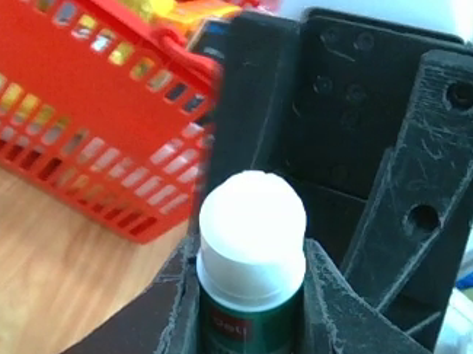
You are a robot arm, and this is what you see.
The small white cap seen at x=252, y=213 has a width of 16 millimeters.
Measured from the camera, the small white cap seen at x=252, y=213 is 101 millimeters away.
